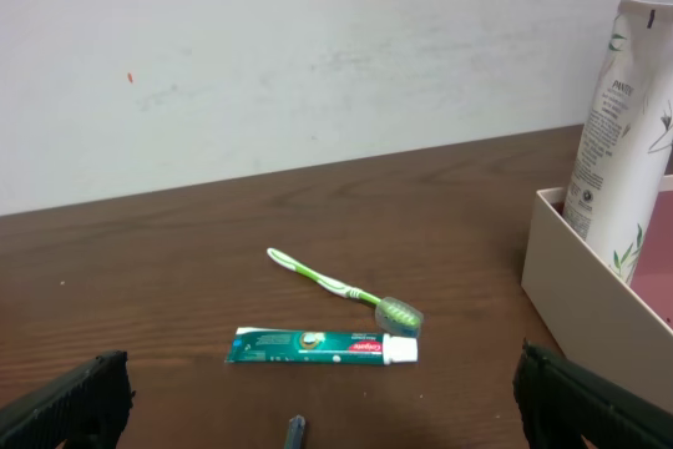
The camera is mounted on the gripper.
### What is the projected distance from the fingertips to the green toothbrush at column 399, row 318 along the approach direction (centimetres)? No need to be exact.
17 centimetres

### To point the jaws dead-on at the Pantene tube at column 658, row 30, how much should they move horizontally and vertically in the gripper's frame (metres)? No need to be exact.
right by 0.17 metres / up by 0.07 metres

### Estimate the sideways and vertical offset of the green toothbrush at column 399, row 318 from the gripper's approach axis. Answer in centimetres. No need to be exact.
right by 6 centimetres / down by 13 centimetres

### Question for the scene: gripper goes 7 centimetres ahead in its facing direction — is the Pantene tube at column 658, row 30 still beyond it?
yes

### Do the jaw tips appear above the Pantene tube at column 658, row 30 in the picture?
no

